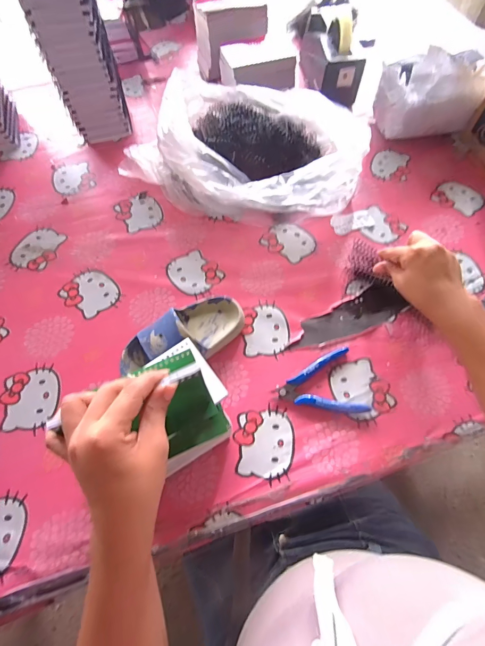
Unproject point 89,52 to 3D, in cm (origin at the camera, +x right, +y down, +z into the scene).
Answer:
(-24.5, -43.3, 54.1)

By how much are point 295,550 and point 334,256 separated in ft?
1.371

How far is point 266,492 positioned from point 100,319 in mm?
324

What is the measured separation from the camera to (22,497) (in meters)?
0.388

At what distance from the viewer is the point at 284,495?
0.389 m

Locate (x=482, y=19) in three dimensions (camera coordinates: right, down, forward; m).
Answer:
(1.116, -1.413, 1.573)

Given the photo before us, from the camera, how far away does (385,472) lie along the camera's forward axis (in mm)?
397

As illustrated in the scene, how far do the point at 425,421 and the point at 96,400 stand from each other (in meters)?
0.388

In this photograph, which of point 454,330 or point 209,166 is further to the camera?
point 209,166

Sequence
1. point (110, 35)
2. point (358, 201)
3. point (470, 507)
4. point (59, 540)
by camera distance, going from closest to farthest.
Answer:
point (59, 540) < point (358, 201) < point (110, 35) < point (470, 507)

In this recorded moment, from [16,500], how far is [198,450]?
0.695 feet

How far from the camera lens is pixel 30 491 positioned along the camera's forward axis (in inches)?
15.41

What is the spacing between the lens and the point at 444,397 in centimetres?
44.2

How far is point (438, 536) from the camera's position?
112.9cm

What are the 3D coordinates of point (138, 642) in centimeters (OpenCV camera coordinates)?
(-7.8, 24.0, 25.5)

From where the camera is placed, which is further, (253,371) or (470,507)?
(470,507)

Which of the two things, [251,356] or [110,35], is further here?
[110,35]

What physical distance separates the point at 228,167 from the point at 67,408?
421 millimetres

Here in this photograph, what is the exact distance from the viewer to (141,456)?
0.813 ft

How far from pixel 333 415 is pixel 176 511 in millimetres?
217

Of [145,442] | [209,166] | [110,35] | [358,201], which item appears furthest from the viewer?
[110,35]

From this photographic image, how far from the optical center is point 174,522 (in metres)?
0.373

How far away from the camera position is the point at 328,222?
0.571m
